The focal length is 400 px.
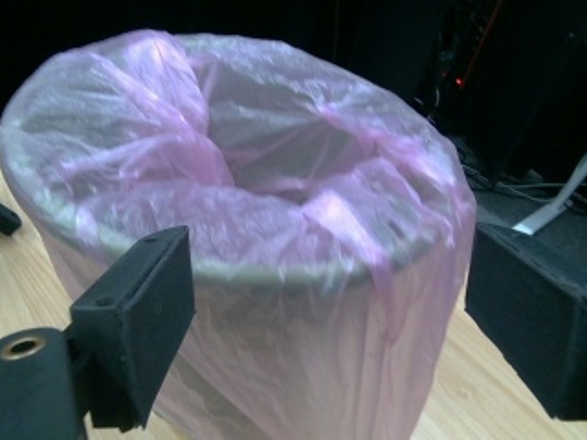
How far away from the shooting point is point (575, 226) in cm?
171.1

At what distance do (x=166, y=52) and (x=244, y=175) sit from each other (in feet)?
0.269

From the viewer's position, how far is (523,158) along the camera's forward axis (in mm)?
1748

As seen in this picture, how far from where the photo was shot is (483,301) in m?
0.090

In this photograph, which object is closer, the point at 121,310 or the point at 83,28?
the point at 121,310

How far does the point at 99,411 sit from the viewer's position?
66 mm

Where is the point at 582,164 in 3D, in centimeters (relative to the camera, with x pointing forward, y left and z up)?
(160.2, -118.1, 22.9)

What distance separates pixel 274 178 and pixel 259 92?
0.172 feet

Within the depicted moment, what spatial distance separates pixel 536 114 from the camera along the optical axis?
4.841ft

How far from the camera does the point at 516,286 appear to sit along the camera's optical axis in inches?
3.09

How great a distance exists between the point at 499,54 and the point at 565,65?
41.9 centimetres

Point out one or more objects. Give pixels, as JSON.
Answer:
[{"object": "bin", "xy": [277, 349]}]

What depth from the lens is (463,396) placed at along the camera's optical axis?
32.3cm

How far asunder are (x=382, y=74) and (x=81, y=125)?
5.197 ft

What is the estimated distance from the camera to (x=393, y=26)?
1.484m

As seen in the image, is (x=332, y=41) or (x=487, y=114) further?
(x=487, y=114)

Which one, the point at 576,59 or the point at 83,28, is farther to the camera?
the point at 576,59

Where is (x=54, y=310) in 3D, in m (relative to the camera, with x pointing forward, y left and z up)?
(0.320, 0.192, -0.073)
